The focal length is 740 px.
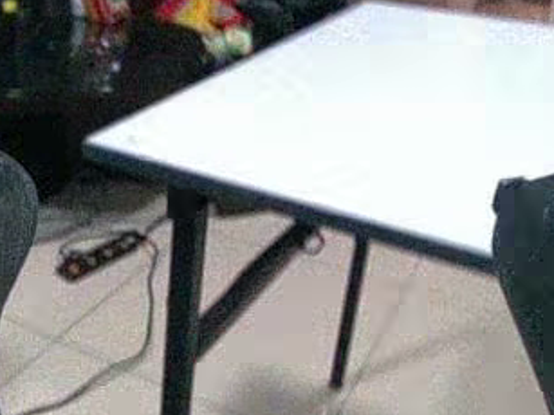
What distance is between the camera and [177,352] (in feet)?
2.231

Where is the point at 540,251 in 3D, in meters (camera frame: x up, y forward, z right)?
(-0.005, 0.092, 0.031)

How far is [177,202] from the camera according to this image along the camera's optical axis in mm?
584

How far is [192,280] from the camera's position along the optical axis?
2.079 feet

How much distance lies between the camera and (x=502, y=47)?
89.1cm

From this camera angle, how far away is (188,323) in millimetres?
659

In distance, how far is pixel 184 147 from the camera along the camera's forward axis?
1.947 ft

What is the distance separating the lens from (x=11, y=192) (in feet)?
0.294

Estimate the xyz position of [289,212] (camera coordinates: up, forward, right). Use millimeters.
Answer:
(-3, 506, 7)

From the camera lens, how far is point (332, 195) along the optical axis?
20.89 inches

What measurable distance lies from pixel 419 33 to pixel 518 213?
2.804 feet

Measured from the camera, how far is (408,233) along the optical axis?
1.579 feet

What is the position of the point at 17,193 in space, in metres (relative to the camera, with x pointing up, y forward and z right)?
(0.002, 0.091, -0.033)

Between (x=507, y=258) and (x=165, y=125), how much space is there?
0.549 metres
